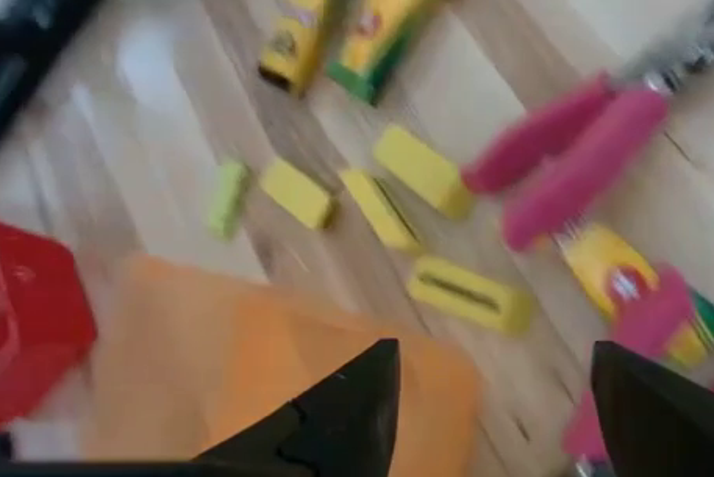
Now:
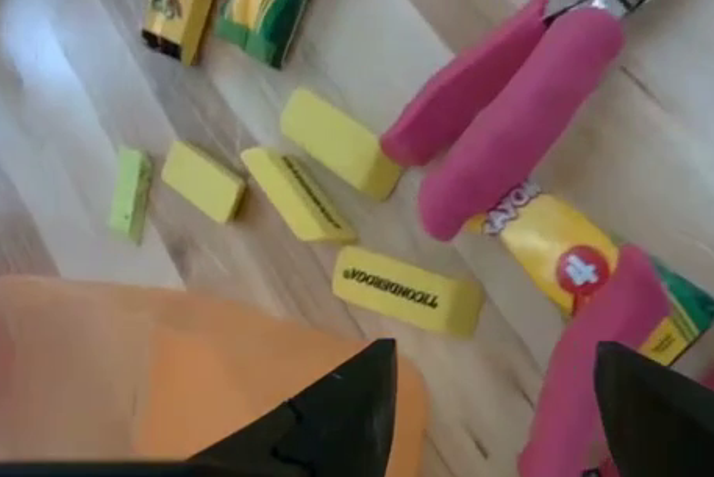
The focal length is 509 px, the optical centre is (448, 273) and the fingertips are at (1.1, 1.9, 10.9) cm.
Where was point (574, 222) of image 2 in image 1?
[620, 248]
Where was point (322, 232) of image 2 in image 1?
[404, 241]
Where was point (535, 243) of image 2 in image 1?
[589, 261]
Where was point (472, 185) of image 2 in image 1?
[540, 212]
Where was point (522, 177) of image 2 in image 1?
[580, 209]
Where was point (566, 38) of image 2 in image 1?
[624, 110]
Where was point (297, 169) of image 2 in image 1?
[385, 190]
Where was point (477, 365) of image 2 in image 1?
[526, 360]
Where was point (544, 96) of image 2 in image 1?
[603, 150]
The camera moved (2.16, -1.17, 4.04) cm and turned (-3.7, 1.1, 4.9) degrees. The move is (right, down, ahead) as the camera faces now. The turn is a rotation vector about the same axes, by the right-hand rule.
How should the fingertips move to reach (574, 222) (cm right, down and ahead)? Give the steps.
In image 1: (620, 248)
Lens distortion: small
Without the rotation = (620, 248) rotated by (3.7, -1.1, -4.9) degrees = (606, 201)
Shift in x = 606 − 574 = 32 px
Pixels from centre = 606 − 448 = 158 px
Depth = (focal length × move right − pixels from centre × move ahead) / shift = (509 × 2.16 − 158 × 4.04) / 32 = (1099.44 − 638.32) / 32 = 461.12 / 32 = 14.4 cm
Right of the camera = (x − centre x) × depth / focal length = (574 − 448) × 14.4 / 509 = 3.6 cm
Down from the camera = (y − centre y) × depth / focal length = (222 − 273) × 14.4 / 509 = -1.4 cm
From the fingertips = (right, down, depth) − fingertips = (3.6, -1.4, 14.4) − (1.1, 1.9, 10.9) = (2.5, -3.3, 3.5) cm
Is that point where the fingertips would close? no
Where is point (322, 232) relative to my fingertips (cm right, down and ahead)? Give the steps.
In image 1: (404, 241)
Lens distortion: small
Without the rotation = (404, 241) rotated by (3.7, -1.1, -4.9) degrees = (390, 212)
Shift in x = 390 − 322 = 68 px
Pixels from centre = 390 − 448 = -58 px
Depth = (focal length × move right − pixels from centre × move ahead) / shift = (509 × 2.16 − (-58) × 4.04) / 68 = (1099.44 − (-234.32)) / 68 = 1333.76 / 68 = 19.6 cm
Right of the camera = (x − centre x) × depth / focal length = (322 − 448) × 19.6 / 509 = -4.9 cm
Down from the camera = (y − centre y) × depth / focal length = (232 − 273) × 19.6 / 509 = -1.6 cm
From the fingertips = (right, down, depth) − fingertips = (-4.9, -1.6, 19.6) − (1.1, 1.9, 10.9) = (-6.0, -3.5, 8.7) cm
Is that point where the fingertips would close? no
